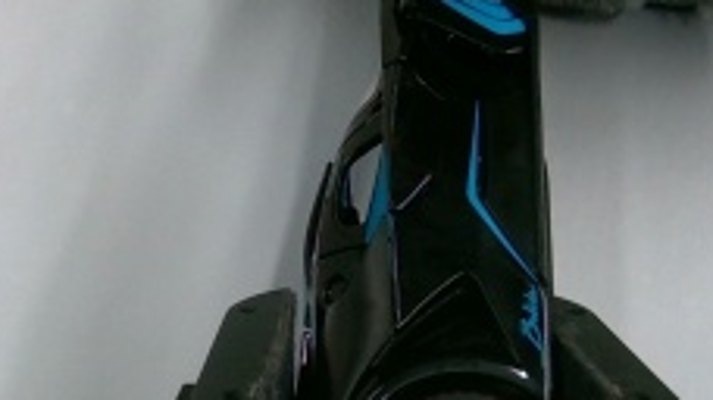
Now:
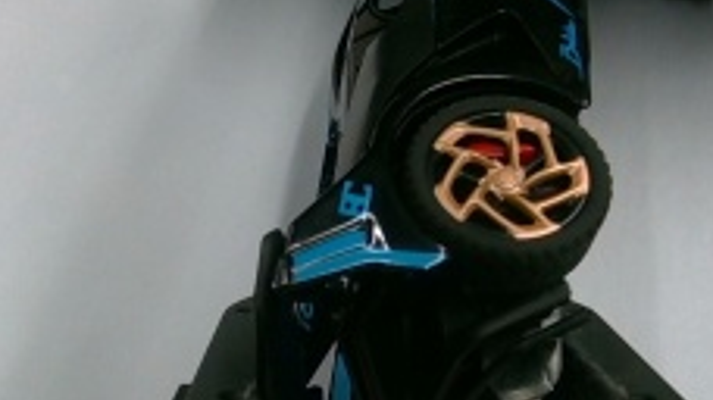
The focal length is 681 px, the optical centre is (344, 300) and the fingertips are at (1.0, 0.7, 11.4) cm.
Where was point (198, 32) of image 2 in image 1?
[199, 56]
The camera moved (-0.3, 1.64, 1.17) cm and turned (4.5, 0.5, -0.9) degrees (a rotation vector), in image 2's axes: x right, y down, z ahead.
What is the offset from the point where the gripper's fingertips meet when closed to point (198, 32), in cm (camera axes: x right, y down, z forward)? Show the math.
Same point in image 1: (199, 56)
Lens distortion: small
Corrected for the turn = (199, 56) rotated by (-4.5, -0.5, 0.9) degrees = (200, 112)
Shift in y = 112 - 32 = 80 px
Pixels from centre = 112 - 300 = -188 px
Depth = (focal length * move down - pixels from centre * move ahead) / shift = (681 * 1.64 - (-188) * 1.17) / 80 = (1116.84 - (-219.96)) / 80 = 1336.8 / 80 = 16.7 cm
Right of the camera = (x - centre x) * depth / focal length = (198 - 344) * 16.7 / 681 = -3.6 cm
Down from the camera = (y - centre y) * depth / focal length = (32 - 300) * 16.7 / 681 = -6.6 cm
Offset = (right, down, depth) - fingertips = (-3.6, -6.6, 16.7) - (1.0, 0.7, 11.4) = (-4.6, -7.3, 5.3) cm
Between the fingers? no
